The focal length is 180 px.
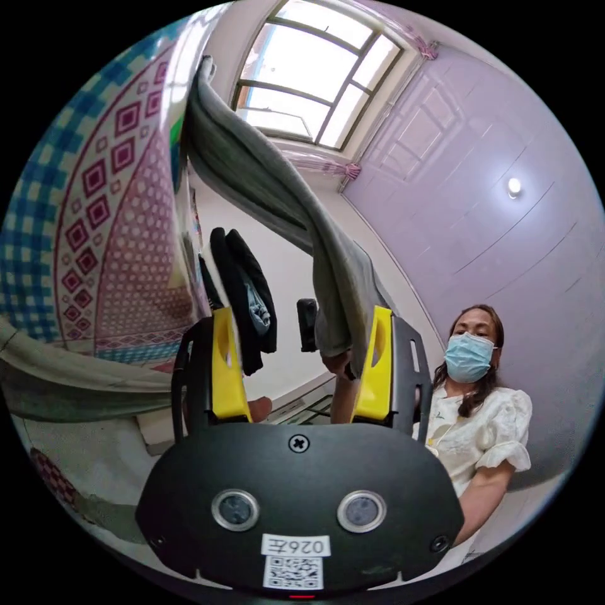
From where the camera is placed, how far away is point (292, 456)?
0.043 meters

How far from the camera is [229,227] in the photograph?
137.7 centimetres
